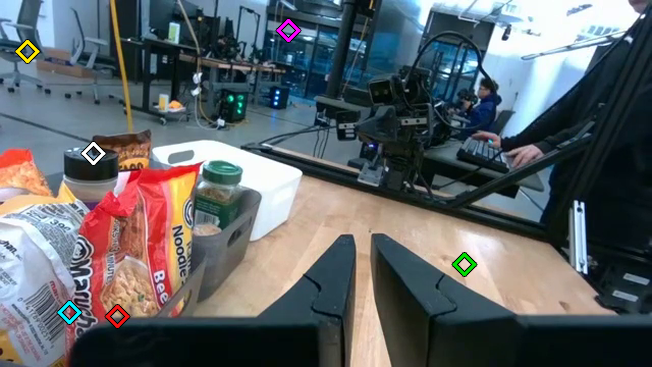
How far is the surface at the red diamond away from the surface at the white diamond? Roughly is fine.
Approximately 22 centimeters.
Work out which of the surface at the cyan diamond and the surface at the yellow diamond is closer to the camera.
The surface at the cyan diamond.
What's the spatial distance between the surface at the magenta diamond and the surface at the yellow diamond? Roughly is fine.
Approximately 313 centimeters.
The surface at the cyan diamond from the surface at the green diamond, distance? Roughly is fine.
Approximately 51 centimeters.
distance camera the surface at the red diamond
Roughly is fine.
Approximately 18 centimeters.
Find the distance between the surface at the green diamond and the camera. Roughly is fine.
Approximately 53 centimeters.
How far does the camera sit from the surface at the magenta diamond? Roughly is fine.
Approximately 476 centimeters.
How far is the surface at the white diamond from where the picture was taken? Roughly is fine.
Approximately 33 centimeters.
